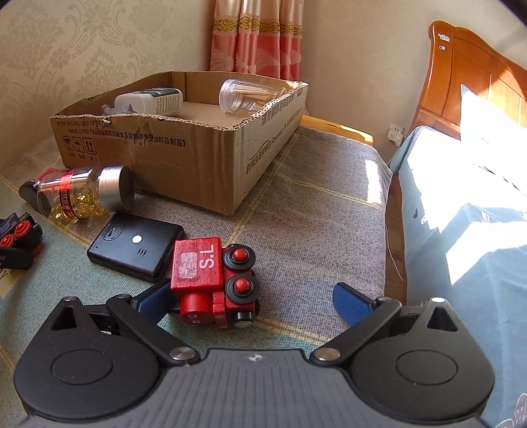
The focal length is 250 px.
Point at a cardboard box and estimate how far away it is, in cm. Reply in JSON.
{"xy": [206, 158], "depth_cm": 16.2}
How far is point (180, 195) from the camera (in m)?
0.196
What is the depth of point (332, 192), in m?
0.243
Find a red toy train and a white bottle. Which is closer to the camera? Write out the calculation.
Red toy train: at (214, 284), depth ≈ 12.2 cm
White bottle: at (163, 101), depth ≈ 28.3 cm
Compare the depths: 12.2 < 28.3
Closer to the camera: red toy train
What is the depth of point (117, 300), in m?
0.080
